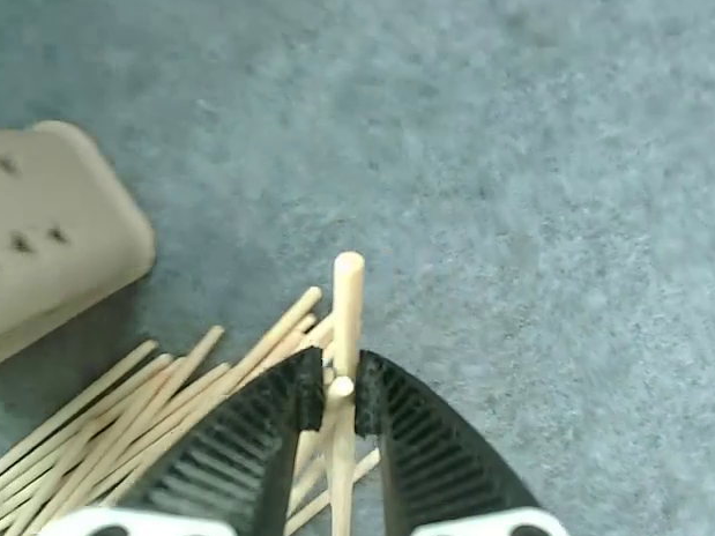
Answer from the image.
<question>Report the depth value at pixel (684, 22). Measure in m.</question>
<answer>approximately 0.172 metres</answer>
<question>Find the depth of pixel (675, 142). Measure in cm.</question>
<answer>approximately 18.2 centimetres</answer>
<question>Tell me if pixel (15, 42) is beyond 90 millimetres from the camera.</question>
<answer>yes</answer>
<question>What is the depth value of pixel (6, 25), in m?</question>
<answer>approximately 0.209 metres</answer>
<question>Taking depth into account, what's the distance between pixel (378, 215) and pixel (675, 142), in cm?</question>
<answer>approximately 10.9 centimetres</answer>
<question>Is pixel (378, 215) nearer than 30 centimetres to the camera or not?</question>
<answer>yes</answer>
